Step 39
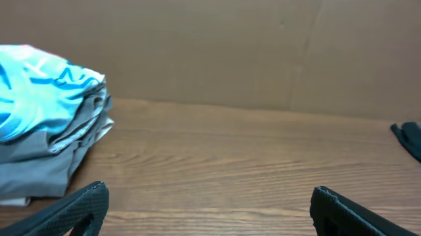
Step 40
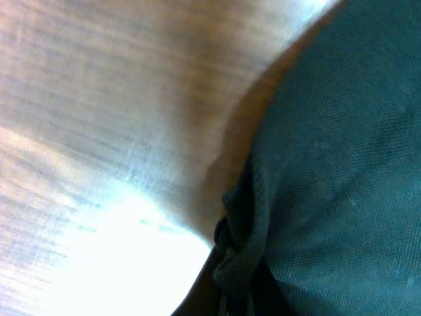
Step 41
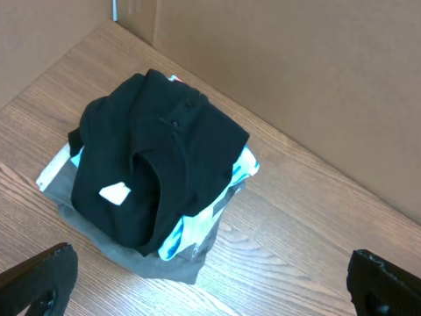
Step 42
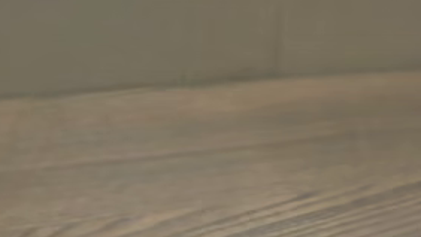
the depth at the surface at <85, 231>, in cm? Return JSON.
{"estimate_cm": 41.4}

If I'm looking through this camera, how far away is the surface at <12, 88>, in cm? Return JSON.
{"estimate_cm": 60.4}

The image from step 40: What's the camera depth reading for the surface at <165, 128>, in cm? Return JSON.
{"estimate_cm": 8.3}

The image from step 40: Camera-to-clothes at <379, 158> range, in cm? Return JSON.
{"estimate_cm": 7.8}

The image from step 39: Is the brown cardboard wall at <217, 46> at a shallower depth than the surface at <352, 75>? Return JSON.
{"estimate": true}

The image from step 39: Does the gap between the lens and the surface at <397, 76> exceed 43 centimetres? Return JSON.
{"estimate": true}

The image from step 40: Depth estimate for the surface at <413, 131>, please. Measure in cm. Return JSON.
{"estimate_cm": 7.5}

